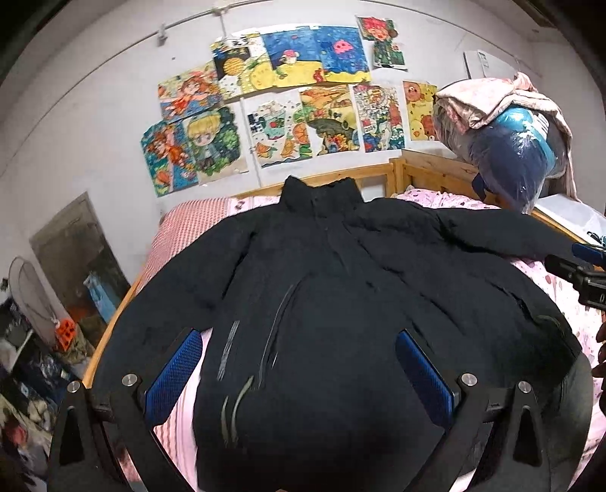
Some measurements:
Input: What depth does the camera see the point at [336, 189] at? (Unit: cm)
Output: 60.0 cm
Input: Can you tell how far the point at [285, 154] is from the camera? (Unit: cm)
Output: 104.8 cm
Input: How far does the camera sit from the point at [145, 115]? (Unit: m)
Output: 0.801 m
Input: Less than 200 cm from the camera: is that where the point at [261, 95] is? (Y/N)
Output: Y
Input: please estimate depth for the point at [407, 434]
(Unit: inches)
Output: 4.7 in
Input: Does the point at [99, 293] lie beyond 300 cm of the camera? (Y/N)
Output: N
